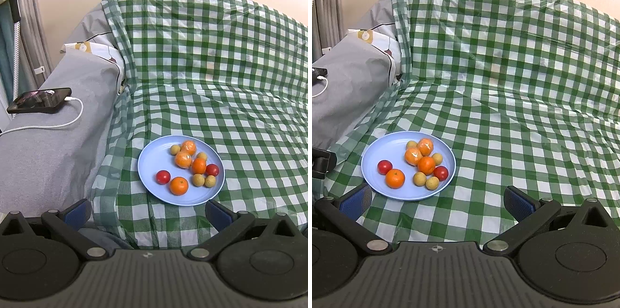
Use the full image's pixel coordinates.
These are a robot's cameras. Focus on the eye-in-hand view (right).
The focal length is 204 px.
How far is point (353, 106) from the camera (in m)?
0.51
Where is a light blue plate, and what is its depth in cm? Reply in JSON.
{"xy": [383, 152], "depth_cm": 45.4}
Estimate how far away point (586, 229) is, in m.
0.06
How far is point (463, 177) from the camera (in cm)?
42.3
